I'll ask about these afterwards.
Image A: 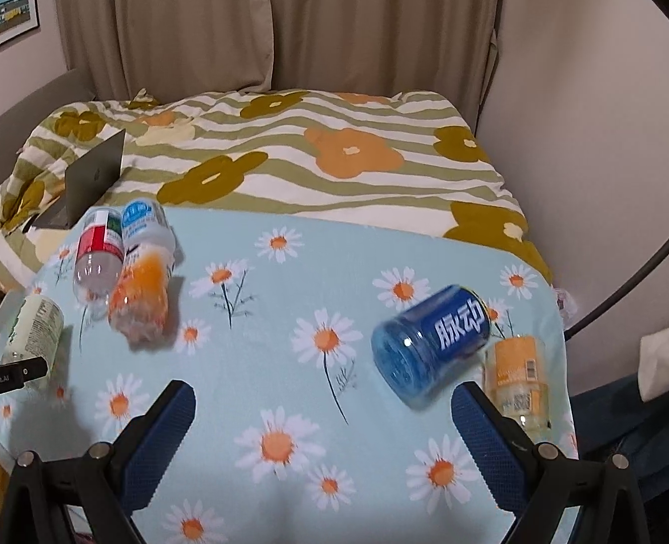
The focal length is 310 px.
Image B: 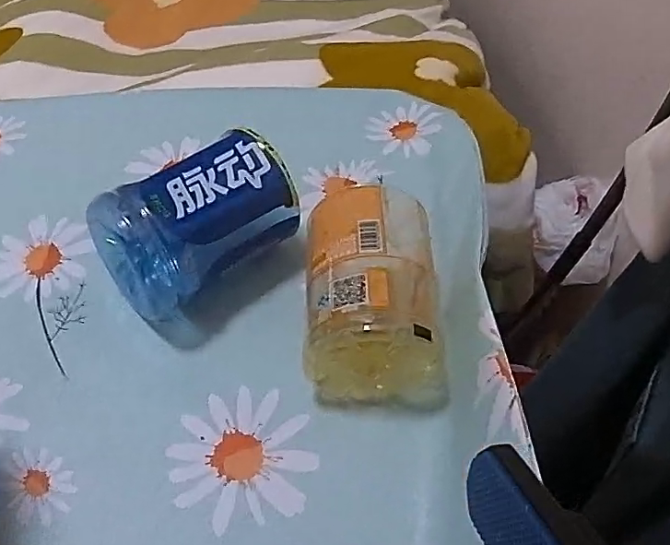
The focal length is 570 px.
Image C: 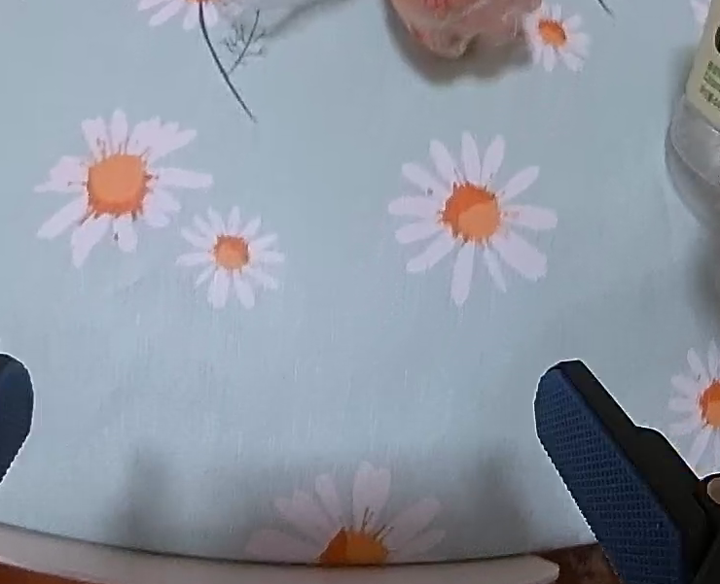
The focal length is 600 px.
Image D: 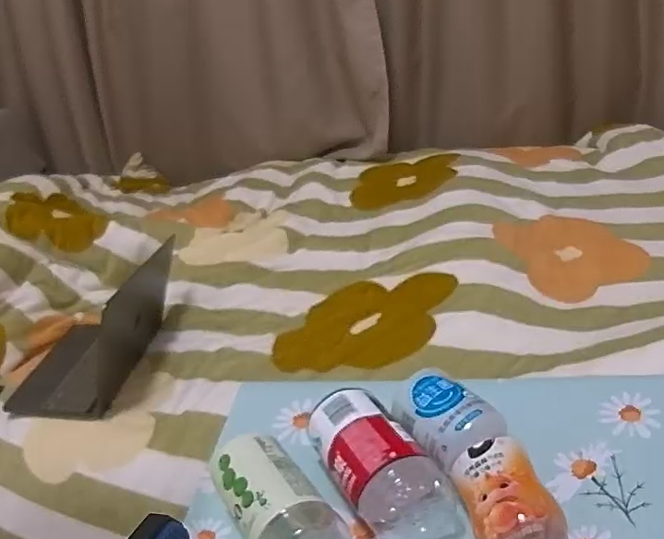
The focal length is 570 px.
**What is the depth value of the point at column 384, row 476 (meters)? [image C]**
0.192

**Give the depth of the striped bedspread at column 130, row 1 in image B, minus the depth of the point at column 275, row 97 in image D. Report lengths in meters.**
-0.757

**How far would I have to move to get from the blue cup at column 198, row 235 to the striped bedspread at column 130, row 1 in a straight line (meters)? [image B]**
0.765

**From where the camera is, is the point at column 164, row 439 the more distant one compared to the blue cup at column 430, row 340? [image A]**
no

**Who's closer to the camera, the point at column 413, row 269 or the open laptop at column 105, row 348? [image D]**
open laptop at column 105, row 348

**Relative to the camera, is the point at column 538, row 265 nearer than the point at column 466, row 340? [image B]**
no

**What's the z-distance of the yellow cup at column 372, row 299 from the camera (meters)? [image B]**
0.218

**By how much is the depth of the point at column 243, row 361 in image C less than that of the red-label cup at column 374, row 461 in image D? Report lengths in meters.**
0.168

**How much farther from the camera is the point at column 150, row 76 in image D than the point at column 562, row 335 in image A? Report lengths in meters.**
1.379

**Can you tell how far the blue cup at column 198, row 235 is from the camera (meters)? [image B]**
0.239

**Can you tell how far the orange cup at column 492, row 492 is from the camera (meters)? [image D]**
0.330

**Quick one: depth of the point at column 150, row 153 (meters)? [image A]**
0.852

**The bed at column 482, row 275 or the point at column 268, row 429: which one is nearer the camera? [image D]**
point at column 268, row 429

